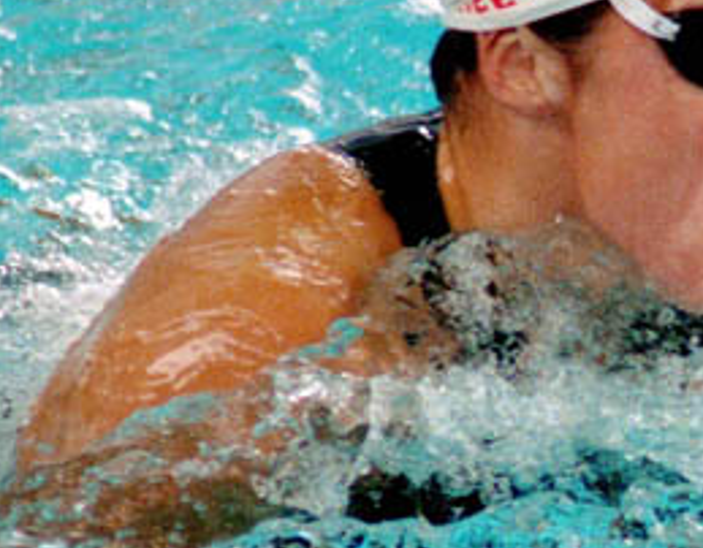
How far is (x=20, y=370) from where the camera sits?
6.40 meters

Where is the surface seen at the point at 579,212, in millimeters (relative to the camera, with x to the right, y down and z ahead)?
(292, -78, 5712)

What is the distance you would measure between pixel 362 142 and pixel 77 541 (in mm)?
1166

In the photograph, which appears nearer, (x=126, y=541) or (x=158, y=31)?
(x=126, y=541)

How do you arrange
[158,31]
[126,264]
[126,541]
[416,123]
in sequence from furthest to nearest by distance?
[158,31] > [126,264] > [416,123] > [126,541]

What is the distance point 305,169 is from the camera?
5.78 m

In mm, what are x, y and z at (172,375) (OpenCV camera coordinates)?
(-203, 115, 5057)

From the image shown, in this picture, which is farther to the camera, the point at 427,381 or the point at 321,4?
the point at 321,4

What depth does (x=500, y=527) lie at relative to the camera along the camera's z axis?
17.7 ft

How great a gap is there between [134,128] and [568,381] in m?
3.25

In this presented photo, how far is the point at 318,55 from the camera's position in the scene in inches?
378

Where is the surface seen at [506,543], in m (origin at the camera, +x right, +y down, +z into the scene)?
(0.19, 0.33, 5.37)

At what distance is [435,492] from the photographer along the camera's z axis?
18.1ft

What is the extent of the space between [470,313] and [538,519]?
0.35 metres

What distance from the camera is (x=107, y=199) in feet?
27.5

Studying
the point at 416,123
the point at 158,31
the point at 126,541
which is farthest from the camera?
the point at 158,31

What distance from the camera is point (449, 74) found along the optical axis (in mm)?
5878

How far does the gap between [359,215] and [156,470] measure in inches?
32.7

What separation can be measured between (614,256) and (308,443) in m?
0.64

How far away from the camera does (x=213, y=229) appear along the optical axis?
18.1 feet

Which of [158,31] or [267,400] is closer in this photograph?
[267,400]

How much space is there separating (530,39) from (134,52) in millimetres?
4020

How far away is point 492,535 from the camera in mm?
5382
